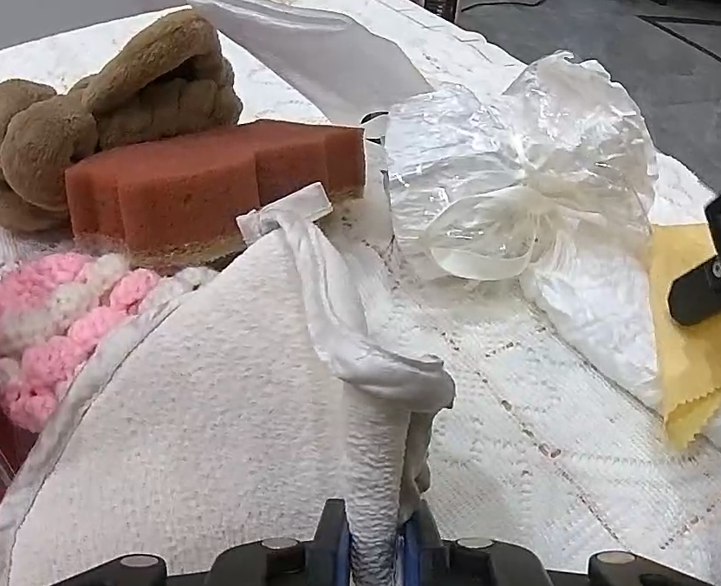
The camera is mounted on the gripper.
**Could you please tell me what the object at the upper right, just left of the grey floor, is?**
A crumpled clear plastic bag

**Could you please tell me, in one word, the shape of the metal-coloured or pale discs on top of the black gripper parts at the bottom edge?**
Round

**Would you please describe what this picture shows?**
A black gripper is pinching a white cloth with a shiny trim above a white knitted covering, surrounded by a reddish-brown sponge, a brown plush item, pink and white knitted material, a clear plastic bag and a yellow cloth.

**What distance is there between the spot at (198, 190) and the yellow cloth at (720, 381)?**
around 19.1 cm

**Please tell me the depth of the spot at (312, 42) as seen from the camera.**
around 25.4 cm

